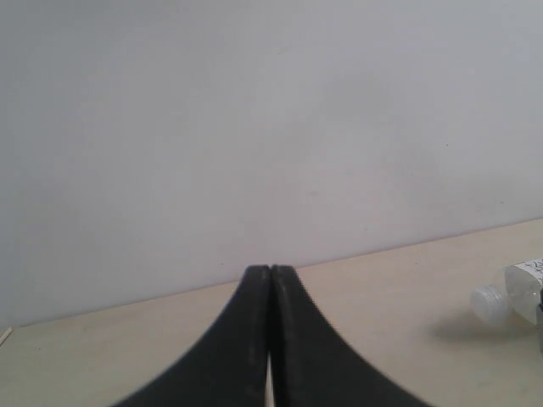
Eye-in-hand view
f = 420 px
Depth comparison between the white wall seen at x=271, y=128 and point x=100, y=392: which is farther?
The white wall seen at x=271, y=128, it's more distant.
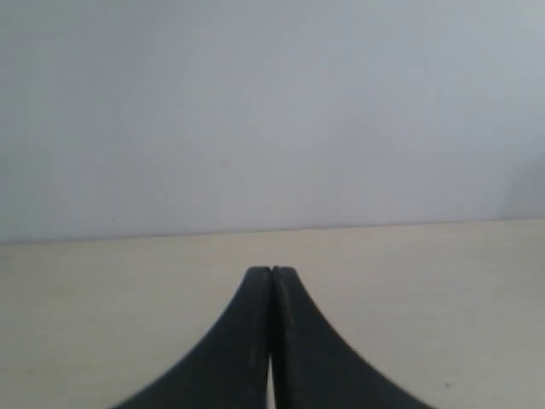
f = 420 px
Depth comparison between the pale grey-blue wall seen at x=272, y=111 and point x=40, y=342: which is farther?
The pale grey-blue wall seen at x=272, y=111, it's more distant.
